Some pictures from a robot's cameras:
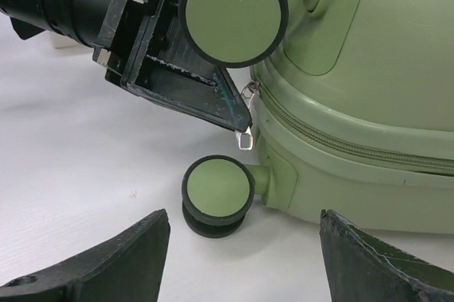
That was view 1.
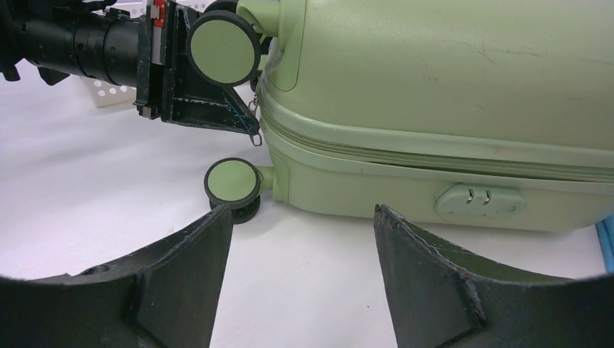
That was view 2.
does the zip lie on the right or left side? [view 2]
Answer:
right
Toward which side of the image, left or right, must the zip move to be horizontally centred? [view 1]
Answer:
left
